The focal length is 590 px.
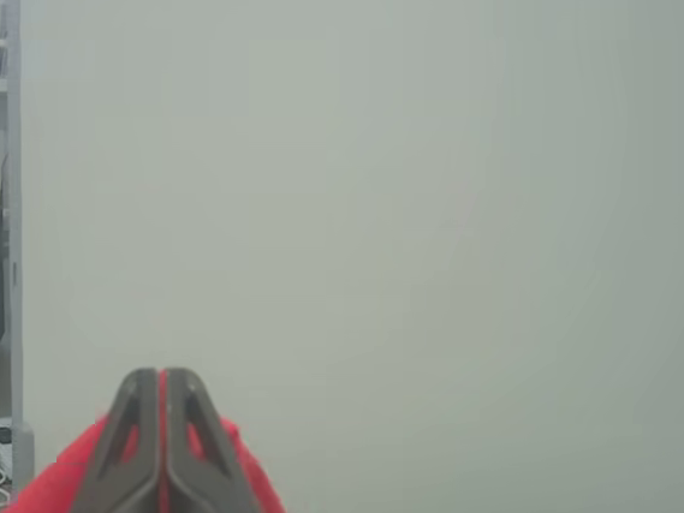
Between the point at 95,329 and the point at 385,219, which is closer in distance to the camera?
the point at 385,219

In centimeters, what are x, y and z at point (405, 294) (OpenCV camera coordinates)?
(6.3, 4.0, 64.3)

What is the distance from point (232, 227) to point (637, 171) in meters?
0.380

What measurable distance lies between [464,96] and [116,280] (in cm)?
45.0

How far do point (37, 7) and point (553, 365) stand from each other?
724 mm

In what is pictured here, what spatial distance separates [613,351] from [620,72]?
0.239 metres

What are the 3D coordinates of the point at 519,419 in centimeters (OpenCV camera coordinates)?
(17.3, 16.3, 62.9)

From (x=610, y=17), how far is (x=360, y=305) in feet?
1.056

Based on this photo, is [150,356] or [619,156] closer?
[619,156]

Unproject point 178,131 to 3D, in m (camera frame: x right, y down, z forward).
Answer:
(-0.188, -0.149, 0.687)

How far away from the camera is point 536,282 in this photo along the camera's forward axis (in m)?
0.612

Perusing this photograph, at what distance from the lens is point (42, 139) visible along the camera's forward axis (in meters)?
0.741

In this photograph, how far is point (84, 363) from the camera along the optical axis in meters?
0.770

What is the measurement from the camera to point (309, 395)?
0.684 meters

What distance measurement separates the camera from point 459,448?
647 millimetres

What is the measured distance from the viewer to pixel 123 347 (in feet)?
2.448

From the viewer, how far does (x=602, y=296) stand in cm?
60.0

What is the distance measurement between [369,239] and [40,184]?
0.453 meters

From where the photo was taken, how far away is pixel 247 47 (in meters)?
0.655

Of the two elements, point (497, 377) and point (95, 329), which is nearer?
point (497, 377)

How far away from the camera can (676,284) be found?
585 mm
